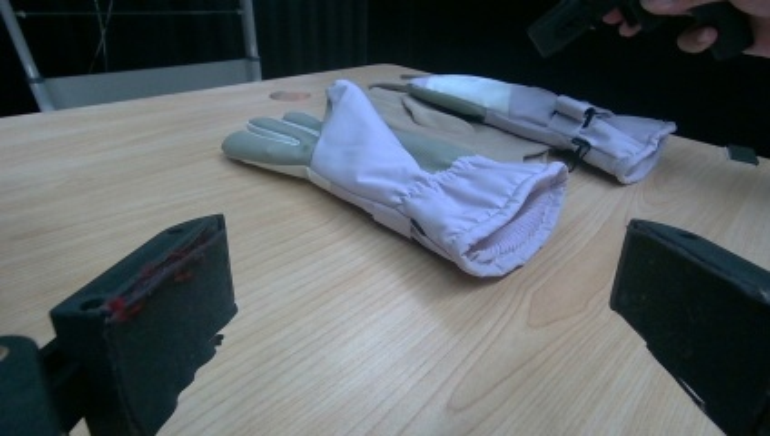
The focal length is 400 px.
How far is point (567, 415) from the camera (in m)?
0.141
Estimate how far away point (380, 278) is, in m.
0.200
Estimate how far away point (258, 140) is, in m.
0.289
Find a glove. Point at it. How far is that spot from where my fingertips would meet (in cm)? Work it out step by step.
Where the fingertips would meet: at (418, 244), depth ≈ 11.4 cm
Glove: at (616, 140), depth ≈ 30.5 cm
Ahead = object depth - fingertip depth = 30.5 - 11.4 = 19.1 cm
Right of the fingertips ≈ 17.0 cm
Down from the fingertips ≈ -6.8 cm
Distance = sqrt(ahead^2 + right^2 + down^2) = sqrt(19.1^2 + 17.0^2 + (-6.8)^2) = 26.5 cm
